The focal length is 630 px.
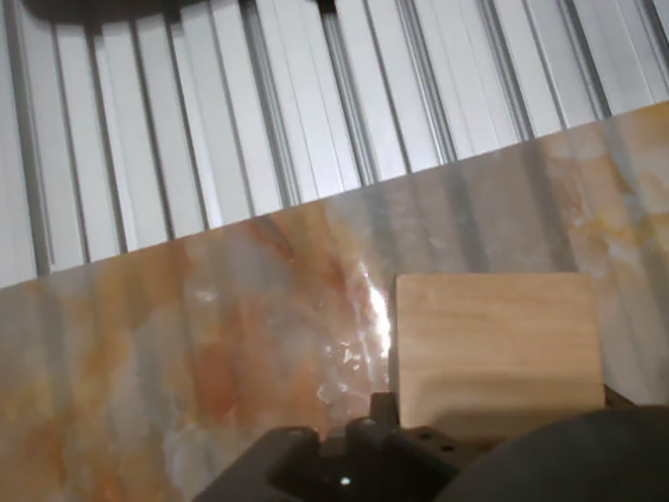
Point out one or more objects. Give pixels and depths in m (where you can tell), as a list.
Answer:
- marbled sheet (248, 347): 0.335 m
- single wooden cube (498, 347)

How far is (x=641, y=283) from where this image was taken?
0.323 meters

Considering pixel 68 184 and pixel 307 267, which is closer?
pixel 307 267

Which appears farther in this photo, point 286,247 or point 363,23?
point 363,23

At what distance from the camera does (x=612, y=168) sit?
337 mm

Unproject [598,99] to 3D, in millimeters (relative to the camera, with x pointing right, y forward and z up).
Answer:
(149, 347, 85)

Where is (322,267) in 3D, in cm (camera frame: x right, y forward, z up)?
(-0.6, 34.1, -0.9)

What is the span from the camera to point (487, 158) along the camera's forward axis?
34.5 centimetres

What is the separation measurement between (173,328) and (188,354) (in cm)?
1.7

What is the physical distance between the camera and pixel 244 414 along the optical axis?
0.328 meters

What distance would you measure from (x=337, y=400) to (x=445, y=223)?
11.0cm

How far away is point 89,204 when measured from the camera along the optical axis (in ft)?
1.187

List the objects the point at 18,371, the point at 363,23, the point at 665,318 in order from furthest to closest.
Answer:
the point at 363,23
the point at 18,371
the point at 665,318

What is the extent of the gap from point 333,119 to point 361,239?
72 millimetres

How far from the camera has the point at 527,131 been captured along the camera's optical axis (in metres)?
0.347

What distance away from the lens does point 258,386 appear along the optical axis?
33.0 centimetres

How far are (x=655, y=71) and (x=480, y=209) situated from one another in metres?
0.130

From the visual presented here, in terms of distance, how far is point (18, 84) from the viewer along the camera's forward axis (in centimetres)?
38.2
